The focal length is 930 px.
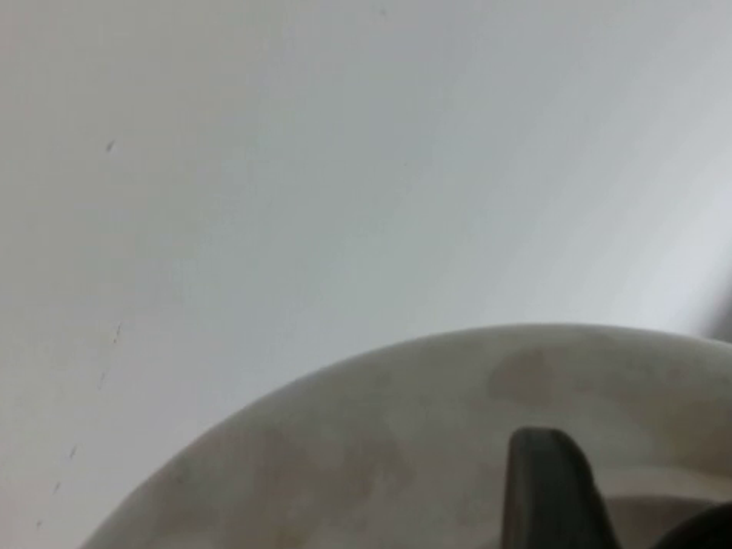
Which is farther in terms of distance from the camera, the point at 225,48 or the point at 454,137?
the point at 454,137

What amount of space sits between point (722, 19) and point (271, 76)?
1.338 ft

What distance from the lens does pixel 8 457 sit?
391 millimetres

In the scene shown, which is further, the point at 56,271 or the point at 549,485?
the point at 56,271

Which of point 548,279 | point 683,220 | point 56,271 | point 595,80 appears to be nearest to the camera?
point 56,271

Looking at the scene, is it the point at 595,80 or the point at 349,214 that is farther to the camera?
the point at 595,80

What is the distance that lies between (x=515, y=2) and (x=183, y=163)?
195 millimetres

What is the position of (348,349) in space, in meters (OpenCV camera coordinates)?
(-0.010, 0.043, 0.528)

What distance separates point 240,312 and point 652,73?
33.9 centimetres

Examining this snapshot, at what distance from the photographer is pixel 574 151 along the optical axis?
0.60 metres

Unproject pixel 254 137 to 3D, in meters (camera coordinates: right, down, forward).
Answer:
(-0.046, -0.056, 0.378)

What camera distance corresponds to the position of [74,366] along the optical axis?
389mm

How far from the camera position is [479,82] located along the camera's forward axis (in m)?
0.47

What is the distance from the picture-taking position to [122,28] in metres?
0.31

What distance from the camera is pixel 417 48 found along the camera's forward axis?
0.42 metres

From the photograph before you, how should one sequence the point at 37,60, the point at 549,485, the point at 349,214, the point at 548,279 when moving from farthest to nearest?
the point at 548,279 > the point at 349,214 > the point at 37,60 > the point at 549,485

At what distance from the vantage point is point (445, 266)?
56.0cm

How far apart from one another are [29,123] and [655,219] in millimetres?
604

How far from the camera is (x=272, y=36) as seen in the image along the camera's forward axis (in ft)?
1.16

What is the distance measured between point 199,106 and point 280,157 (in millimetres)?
56

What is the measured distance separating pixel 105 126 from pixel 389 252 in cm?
21.0

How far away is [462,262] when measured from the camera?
1.884ft

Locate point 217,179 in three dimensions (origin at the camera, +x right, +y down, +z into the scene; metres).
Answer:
(-0.061, -0.039, 0.377)
